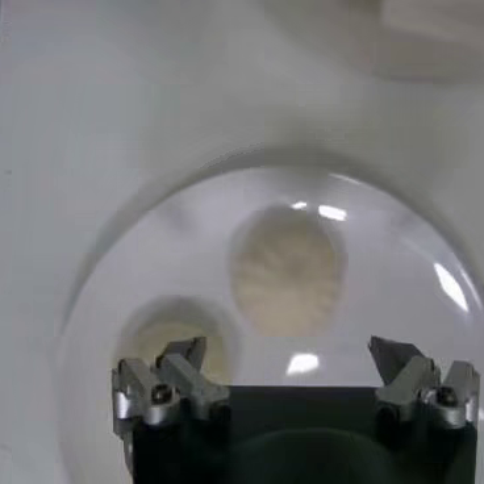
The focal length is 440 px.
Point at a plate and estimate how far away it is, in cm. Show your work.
Location: (409, 300)
Edges: (63, 334), (482, 301)
Size in pixels = √((482 − 63)² + (334 − 301)²) = 420 px
Actual size ≈ 30.0 cm
Depth = focal length × actual size / size in pixels = 440 × 30.0 / 420 = 31.4 cm
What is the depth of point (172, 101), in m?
0.331
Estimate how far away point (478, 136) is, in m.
0.355
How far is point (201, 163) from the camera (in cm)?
33.1
